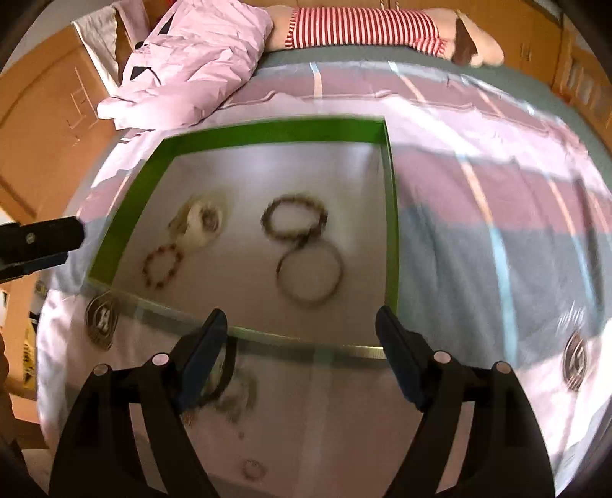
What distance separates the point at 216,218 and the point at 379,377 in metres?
0.232

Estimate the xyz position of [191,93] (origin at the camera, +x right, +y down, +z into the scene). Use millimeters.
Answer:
(-221, -311, 354)

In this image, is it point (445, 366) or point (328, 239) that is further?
point (328, 239)

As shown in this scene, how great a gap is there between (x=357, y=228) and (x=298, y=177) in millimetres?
96

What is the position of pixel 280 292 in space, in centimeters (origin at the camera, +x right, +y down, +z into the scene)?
(-2.0, 3.8, 20.5)

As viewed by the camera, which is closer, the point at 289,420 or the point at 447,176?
the point at 289,420

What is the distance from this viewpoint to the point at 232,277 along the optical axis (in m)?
0.220

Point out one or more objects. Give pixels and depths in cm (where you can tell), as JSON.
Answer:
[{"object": "pale pearl bracelet", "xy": [198, 225]}, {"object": "pink duvet", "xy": [191, 58]}, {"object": "striped plush toy", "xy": [363, 31]}, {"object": "red bead bracelet", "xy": [161, 265]}, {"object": "sheet", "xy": [103, 320]}, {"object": "green-walled tray", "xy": [268, 129], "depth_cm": 22.7}]

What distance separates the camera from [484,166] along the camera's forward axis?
239 mm

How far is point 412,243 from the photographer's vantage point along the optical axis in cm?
20.6

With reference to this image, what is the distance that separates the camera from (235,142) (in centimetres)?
25.0

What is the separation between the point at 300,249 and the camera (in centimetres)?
22.2

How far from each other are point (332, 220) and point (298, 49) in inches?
28.87

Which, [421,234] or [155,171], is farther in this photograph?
[155,171]

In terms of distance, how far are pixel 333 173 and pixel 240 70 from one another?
0.417 metres

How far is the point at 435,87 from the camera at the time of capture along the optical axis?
1.176ft

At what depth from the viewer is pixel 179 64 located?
0.348m

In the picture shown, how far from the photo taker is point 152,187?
0.244 meters
